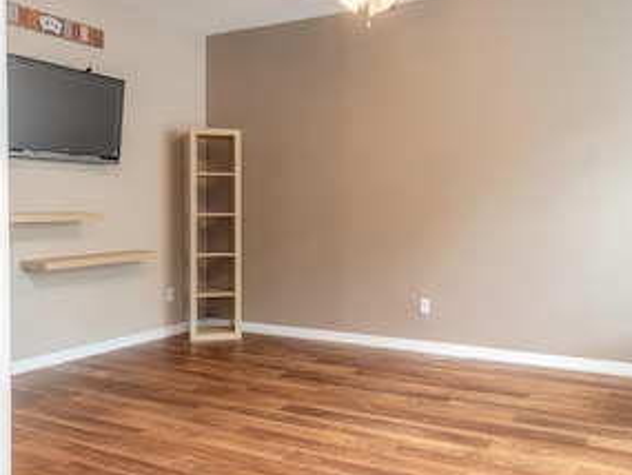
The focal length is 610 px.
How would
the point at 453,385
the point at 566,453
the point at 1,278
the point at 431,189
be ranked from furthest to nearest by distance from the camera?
the point at 431,189 → the point at 453,385 → the point at 566,453 → the point at 1,278

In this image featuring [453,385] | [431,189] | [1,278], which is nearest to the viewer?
[1,278]

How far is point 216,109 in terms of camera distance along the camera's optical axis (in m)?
5.86

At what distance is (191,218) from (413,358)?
86.6 inches

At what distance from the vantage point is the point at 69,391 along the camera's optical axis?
396 cm

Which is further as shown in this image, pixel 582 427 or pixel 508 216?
pixel 508 216

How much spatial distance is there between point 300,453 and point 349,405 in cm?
75

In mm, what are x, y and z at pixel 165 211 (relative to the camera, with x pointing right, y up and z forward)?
(-1341, 237, 5541)

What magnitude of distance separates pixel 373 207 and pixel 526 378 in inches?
70.9

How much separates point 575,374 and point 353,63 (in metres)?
2.97

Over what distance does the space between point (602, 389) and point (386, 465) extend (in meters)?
1.84

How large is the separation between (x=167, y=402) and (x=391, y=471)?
5.07 ft

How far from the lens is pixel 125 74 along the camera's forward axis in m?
5.07

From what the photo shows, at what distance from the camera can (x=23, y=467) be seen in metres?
2.85

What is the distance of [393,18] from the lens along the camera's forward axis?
16.1 ft

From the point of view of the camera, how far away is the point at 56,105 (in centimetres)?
441

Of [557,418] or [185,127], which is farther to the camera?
[185,127]

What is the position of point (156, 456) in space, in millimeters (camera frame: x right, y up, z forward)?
(-744, -1019, 2965)

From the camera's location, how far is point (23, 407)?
3.67 meters

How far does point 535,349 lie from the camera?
451cm

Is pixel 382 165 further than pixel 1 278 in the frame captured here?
Yes

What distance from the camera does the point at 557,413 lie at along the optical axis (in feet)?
11.5

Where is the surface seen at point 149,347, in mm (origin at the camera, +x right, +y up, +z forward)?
(-1367, -898, 5184)
